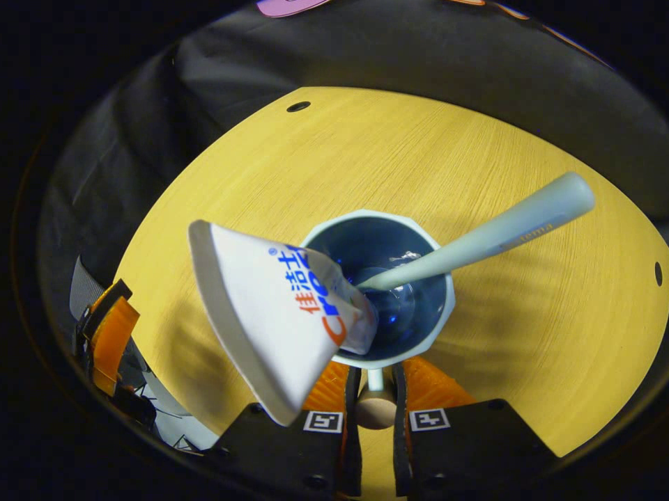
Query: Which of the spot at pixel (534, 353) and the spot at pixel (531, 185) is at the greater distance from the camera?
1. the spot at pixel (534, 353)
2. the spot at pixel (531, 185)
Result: 2. the spot at pixel (531, 185)
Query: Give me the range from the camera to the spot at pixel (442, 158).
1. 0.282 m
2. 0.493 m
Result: 1. 0.282 m
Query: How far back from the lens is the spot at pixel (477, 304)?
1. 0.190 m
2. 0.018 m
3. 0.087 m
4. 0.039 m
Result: 1. 0.190 m
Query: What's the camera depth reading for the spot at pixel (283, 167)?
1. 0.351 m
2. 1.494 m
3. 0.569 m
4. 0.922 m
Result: 1. 0.351 m
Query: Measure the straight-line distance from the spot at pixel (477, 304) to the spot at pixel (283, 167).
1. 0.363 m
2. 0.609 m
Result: 1. 0.363 m
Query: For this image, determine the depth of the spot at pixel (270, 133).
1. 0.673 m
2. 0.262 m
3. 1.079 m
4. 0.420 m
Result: 4. 0.420 m
